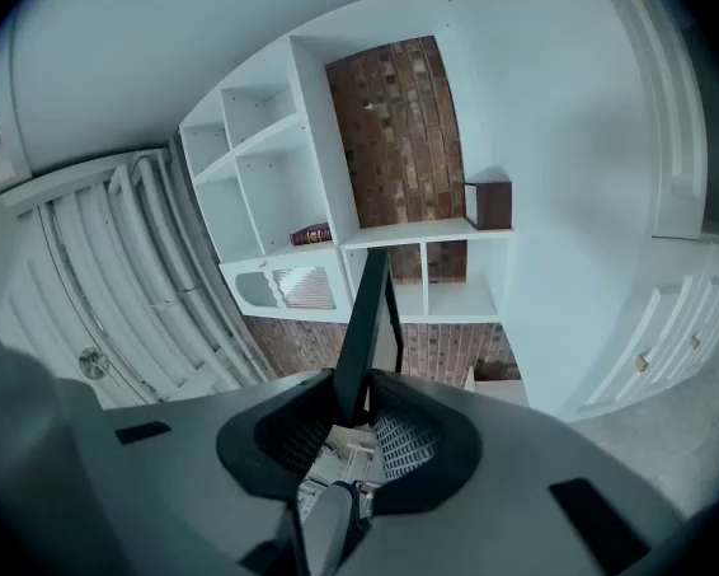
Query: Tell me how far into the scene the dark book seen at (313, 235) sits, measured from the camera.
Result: In camera coordinates, the dark book seen at (313, 235) has a depth of 67.4 cm.
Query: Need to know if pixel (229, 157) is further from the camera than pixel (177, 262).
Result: no
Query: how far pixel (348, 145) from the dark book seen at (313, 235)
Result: The segment joining pixel (348, 145) and the dark book seen at (313, 235) has a length of 41.3 cm.
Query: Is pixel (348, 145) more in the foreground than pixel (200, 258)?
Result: yes
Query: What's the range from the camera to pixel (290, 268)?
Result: The z-distance from the camera to pixel (290, 268) is 66.3 cm.
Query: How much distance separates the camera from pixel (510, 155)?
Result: The distance from the camera to pixel (510, 155) is 34.5 cm.
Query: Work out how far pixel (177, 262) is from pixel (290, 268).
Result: Straight-line distance, pixel (177, 262) to pixel (290, 268): 105.7 cm.
